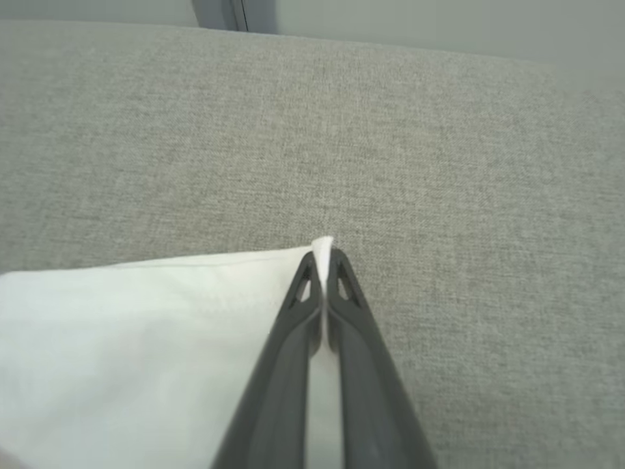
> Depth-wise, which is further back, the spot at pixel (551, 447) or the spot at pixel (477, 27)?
spot at pixel (477, 27)
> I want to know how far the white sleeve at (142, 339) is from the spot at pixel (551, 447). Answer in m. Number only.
0.136
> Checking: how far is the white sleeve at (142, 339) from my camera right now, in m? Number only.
0.102
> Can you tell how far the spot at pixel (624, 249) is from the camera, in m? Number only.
0.125
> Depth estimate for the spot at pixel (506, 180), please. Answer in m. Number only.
0.133
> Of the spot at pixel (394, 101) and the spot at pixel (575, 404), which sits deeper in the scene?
spot at pixel (394, 101)
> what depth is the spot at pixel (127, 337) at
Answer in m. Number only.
0.102
